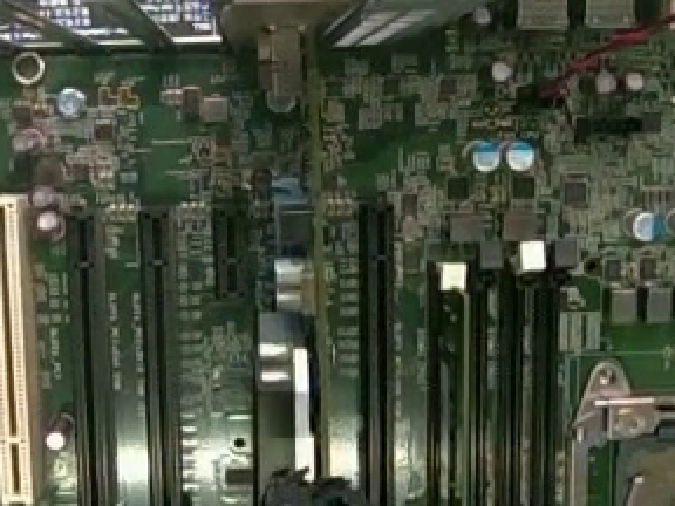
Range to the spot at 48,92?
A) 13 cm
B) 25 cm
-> B)
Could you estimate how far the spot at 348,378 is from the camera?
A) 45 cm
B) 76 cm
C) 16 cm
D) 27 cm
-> D)
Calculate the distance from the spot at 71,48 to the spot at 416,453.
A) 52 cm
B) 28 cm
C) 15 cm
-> C)
